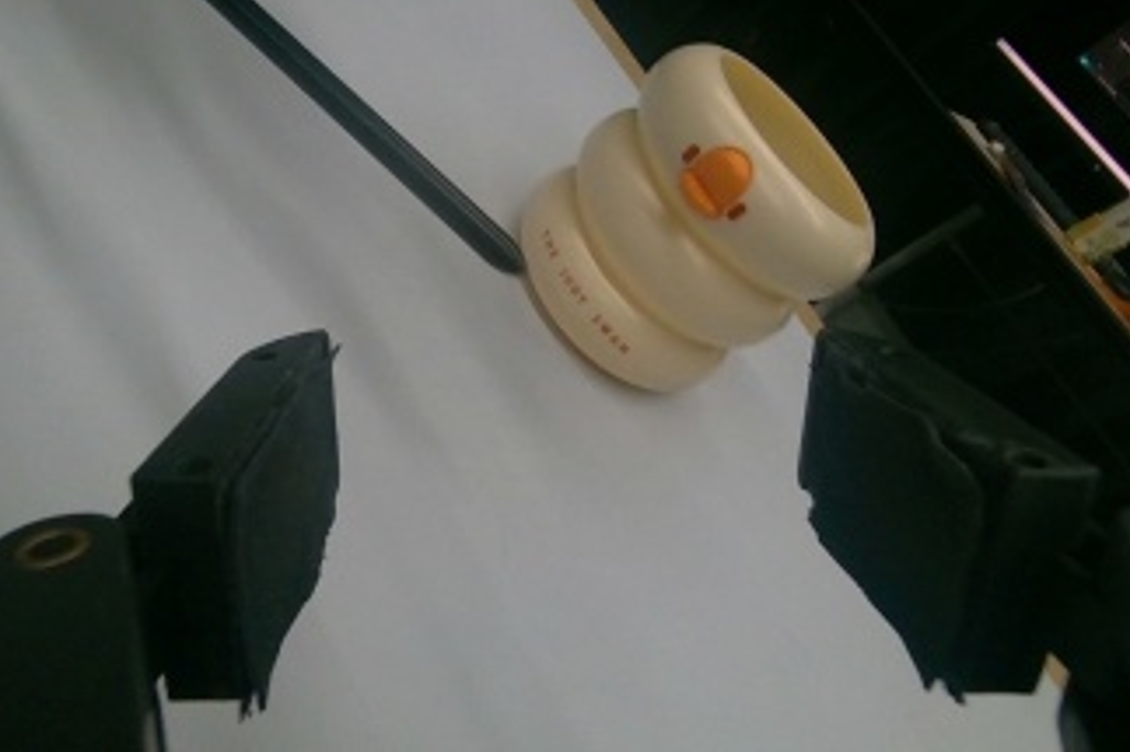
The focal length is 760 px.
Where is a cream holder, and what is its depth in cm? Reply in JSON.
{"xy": [701, 229], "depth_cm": 24.1}
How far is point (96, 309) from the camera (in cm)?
17.4
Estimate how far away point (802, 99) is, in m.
1.989
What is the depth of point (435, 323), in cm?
24.7
